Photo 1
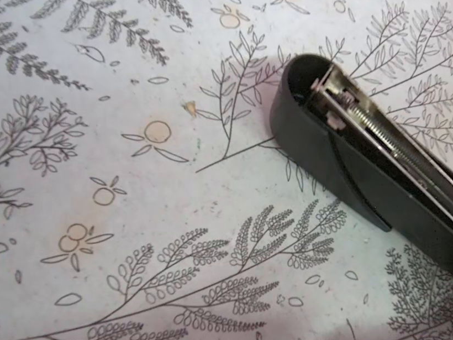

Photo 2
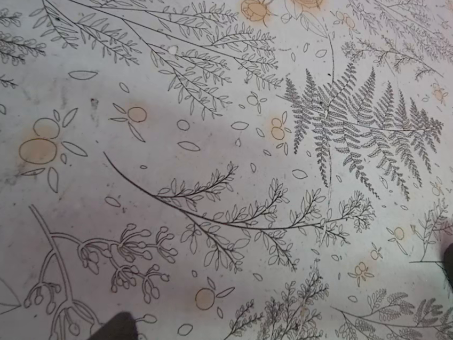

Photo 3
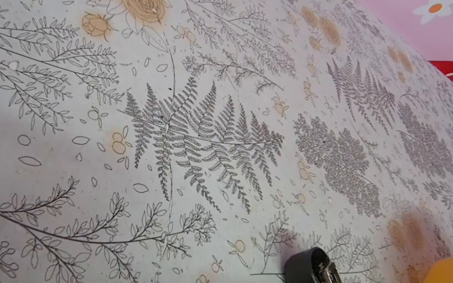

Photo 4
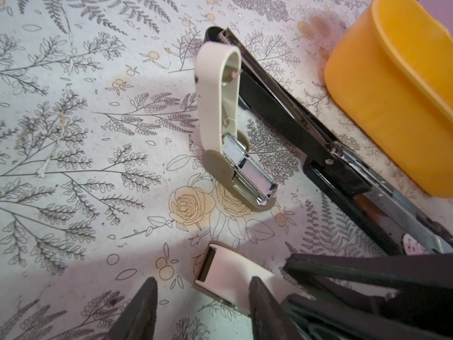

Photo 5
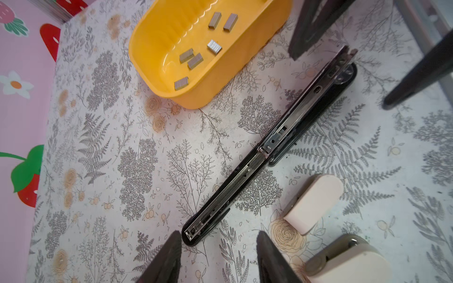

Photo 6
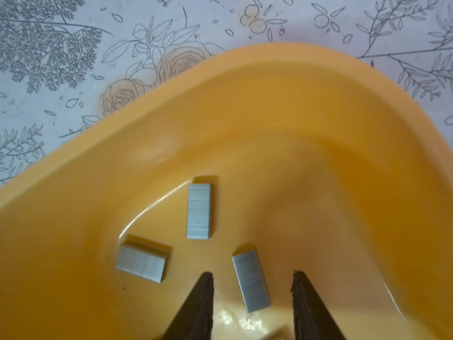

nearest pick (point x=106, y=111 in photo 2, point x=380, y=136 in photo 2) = Point x=106, y=111 in photo 2
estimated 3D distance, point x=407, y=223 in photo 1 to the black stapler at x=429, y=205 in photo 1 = 0.4 inches
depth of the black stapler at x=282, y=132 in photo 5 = 7.3 inches
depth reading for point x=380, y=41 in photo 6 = 4.6 inches
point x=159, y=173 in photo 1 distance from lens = 5.2 inches
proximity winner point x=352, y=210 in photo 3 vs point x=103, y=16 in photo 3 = Point x=103, y=16 in photo 3
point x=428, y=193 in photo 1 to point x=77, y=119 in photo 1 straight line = 4.7 inches
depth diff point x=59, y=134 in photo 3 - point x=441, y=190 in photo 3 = -13.7 inches
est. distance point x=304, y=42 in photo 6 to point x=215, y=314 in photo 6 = 5.8 inches
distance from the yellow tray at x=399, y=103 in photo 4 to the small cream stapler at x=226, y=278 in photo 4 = 9.1 inches
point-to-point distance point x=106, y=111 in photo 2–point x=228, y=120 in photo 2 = 2.4 inches
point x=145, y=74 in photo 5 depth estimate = 8.9 inches
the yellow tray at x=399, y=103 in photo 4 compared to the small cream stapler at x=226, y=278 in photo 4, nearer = The small cream stapler
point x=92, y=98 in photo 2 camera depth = 7.5 inches
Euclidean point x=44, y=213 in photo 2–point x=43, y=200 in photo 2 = 0.2 inches
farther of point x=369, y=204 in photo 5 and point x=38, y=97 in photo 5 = Point x=38, y=97 in photo 5
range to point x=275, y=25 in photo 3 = 15.8 inches
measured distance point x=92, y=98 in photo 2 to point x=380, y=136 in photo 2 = 7.3 inches
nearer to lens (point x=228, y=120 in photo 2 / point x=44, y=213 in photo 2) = Point x=44, y=213 in photo 2
